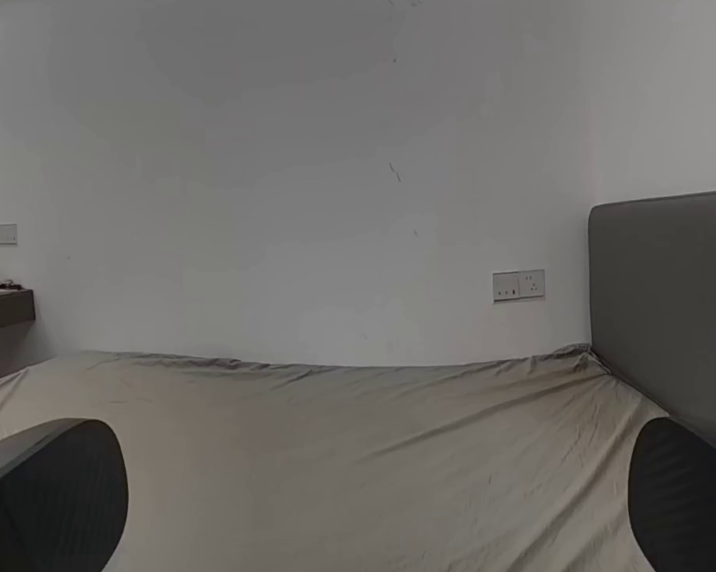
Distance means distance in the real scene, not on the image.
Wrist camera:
* **the point at (296, 326) to the point at (107, 42) dist:** 5 ft
* **farther from lens, the point at (553, 151) or the point at (476, 544):** the point at (553, 151)
* **depth to the point at (262, 310):** 5 ft
* **camera range to the point at (436, 235):** 5 ft
* **the point at (107, 42) range from camera:** 5 ft
* **distance from camera to the point at (121, 106):** 5 ft
* **the point at (296, 326) depth from viewpoint:** 5 ft
